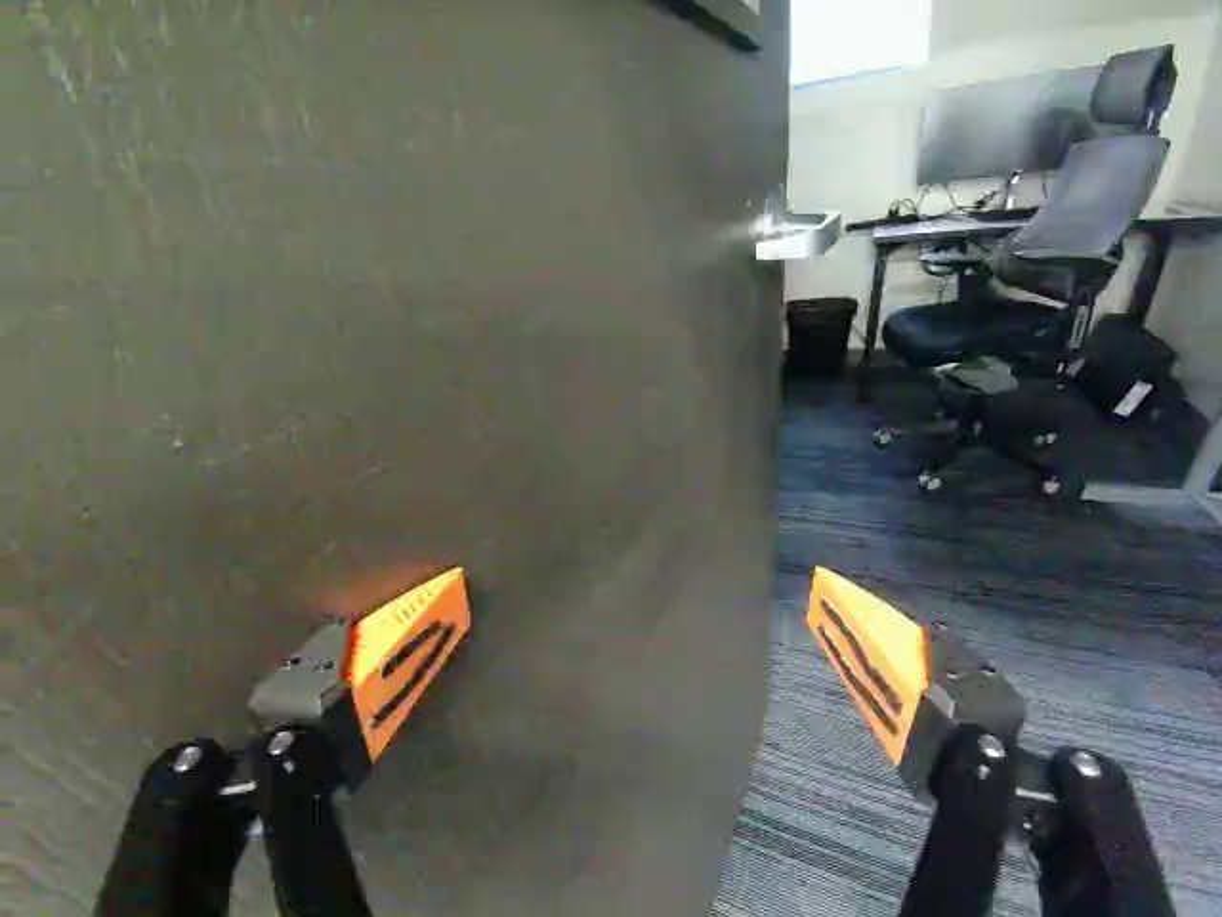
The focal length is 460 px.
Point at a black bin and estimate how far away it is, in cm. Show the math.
Position in the image: (823, 335)
Opposite edges: (820, 376), (823, 298)
Apparent size = sqrt((823 - 820)**2 + (376 - 298)**2) = 78 px
Real size ~ 43.3 cm
Depth = focal length * real size / apparent size = 460 * 43.3 / 78 = 255.4 cm
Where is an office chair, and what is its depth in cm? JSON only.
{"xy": [1098, 201], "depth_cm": 130.6}
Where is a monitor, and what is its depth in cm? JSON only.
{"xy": [995, 134], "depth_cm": 196.0}
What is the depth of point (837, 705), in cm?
103.7
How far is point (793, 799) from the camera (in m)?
0.89
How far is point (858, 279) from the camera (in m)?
2.57
